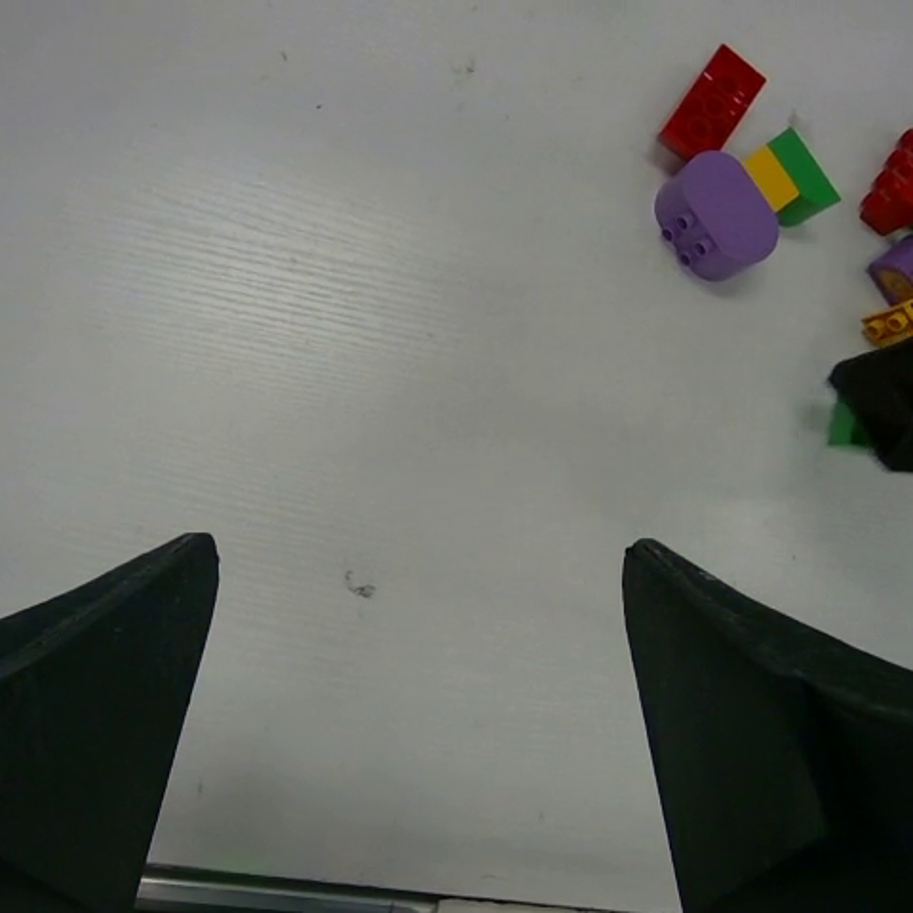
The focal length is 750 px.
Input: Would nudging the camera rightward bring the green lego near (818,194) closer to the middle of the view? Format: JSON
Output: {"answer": "yes"}
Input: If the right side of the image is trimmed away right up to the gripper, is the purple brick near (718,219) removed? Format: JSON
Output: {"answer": "yes"}
